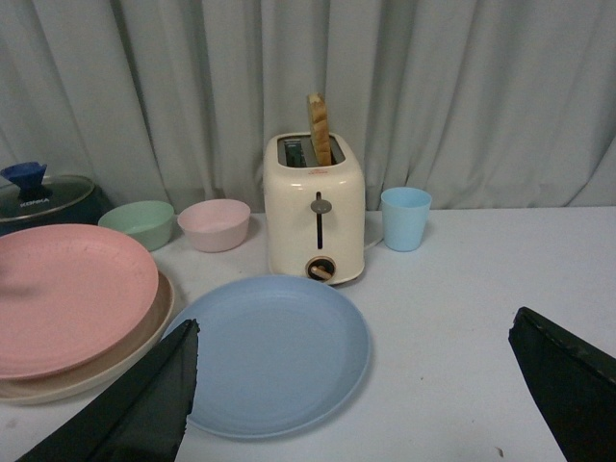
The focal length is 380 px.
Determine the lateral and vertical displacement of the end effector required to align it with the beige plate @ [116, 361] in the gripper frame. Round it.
0.21 metres to the left, 0.25 metres down
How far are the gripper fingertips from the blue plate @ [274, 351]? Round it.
0.35 metres
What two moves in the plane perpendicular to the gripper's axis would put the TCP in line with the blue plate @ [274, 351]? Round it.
0.05 metres to the left, 0.26 metres down
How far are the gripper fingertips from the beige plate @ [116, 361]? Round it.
0.39 metres
